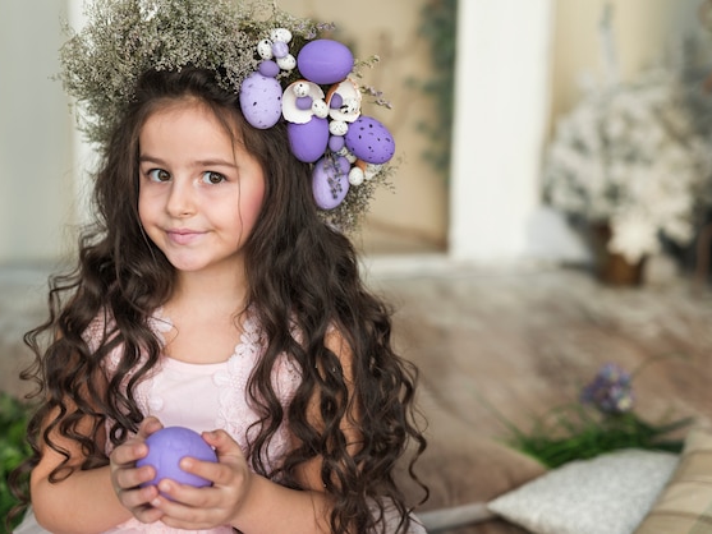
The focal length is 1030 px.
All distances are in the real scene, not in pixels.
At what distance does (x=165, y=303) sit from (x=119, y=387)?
0.16 meters

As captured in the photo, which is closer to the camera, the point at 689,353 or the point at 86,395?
the point at 86,395

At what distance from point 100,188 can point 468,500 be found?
3.68 feet

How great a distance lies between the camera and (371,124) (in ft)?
5.11

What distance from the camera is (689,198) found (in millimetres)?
4467

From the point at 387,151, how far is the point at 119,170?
42cm

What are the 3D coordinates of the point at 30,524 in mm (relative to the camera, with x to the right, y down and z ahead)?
(-579, 457, 1827)

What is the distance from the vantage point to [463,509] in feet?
7.45

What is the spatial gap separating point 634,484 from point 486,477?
0.33m

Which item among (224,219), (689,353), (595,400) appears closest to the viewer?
(224,219)

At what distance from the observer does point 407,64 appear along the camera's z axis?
4.72m

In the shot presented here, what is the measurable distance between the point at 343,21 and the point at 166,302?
10.3 feet

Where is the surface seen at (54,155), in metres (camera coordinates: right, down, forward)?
(-1.26, -0.47, 4.29)

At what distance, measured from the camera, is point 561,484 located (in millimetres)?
2269

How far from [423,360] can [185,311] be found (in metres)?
1.94

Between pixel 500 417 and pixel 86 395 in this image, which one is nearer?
pixel 86 395

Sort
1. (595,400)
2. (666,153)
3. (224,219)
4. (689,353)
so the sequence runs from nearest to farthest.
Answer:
1. (224,219)
2. (595,400)
3. (689,353)
4. (666,153)

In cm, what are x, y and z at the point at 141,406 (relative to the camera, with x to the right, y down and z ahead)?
(-34, 22, 164)

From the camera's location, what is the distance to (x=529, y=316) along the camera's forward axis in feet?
13.5

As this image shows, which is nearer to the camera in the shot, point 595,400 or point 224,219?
point 224,219

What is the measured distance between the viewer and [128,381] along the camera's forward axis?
162 cm

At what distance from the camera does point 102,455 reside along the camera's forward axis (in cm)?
165

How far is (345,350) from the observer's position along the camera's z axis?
5.33ft
